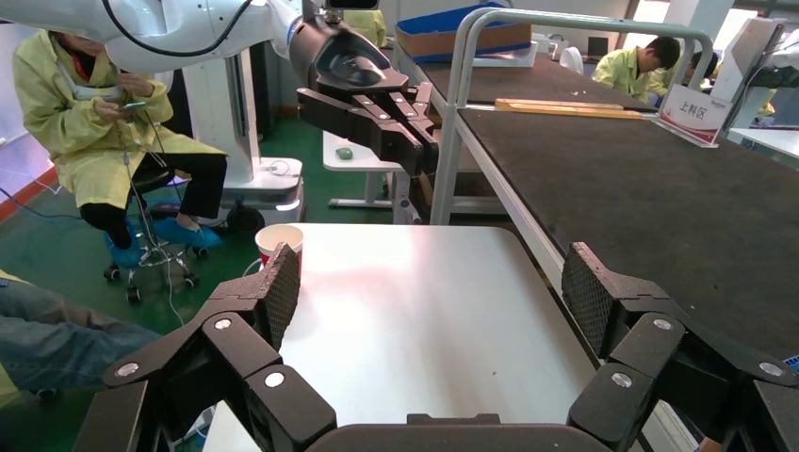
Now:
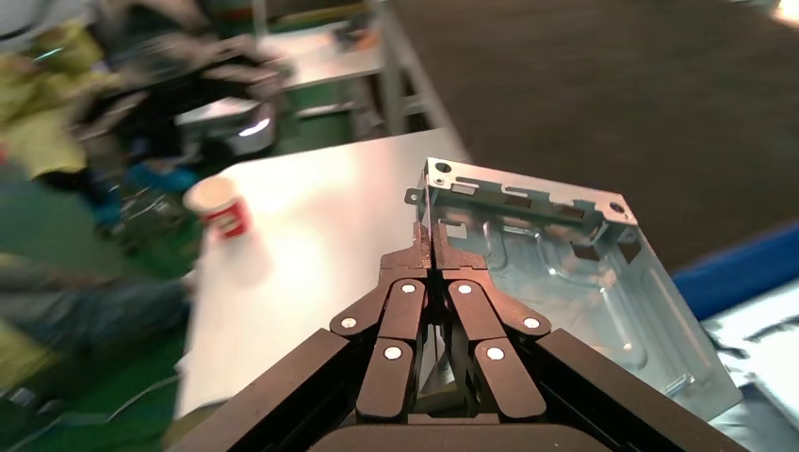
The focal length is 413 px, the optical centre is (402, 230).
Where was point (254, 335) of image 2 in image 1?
hidden
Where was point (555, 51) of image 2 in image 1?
[623, 171]
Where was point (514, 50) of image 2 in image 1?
[586, 164]
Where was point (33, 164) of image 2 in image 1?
[83, 193]
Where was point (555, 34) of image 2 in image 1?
[620, 159]
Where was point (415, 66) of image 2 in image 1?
[494, 161]
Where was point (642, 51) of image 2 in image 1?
[703, 185]
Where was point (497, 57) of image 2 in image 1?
[570, 167]
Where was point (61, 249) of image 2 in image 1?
[64, 285]
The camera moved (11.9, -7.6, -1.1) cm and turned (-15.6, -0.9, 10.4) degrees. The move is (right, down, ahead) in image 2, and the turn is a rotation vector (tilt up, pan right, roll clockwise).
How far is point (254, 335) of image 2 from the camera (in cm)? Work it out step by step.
Same point in image 1: hidden, so can't triangulate
Depth ≈ 64.6 cm
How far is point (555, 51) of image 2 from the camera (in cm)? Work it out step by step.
Same point in image 1: (623, 171)
Lens distortion: small
With the camera's turn undone = (623, 171) rotated by (15.6, 0.9, -10.4) degrees = (627, 2)
Parallax in x = 627 − 555 = 72 px
Pixels from centre = 627 − 402 = 225 px
Depth = (focal length × move right − pixels from centre × move ahead) / parallax = (413 × 11.9 − 225 × (-1.1)) / 72 = (4914.7 − (-247.5)) / 72 = 5162.2 / 72 = 71.7 cm
